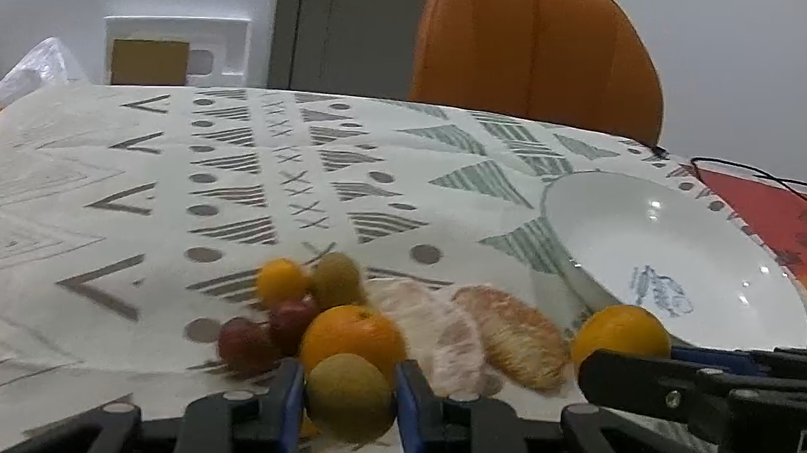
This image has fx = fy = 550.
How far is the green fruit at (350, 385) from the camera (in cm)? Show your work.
Actual size ~ 2.3 cm
Edges: (350, 354), (350, 442)
Size in the image = 442 - 354 = 88 px
Depth = focal length * actual size / size in the image = 550 * 2.3 / 88 = 14.4 cm
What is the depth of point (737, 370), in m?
0.16
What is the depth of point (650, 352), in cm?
16.5
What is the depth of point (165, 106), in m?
0.45
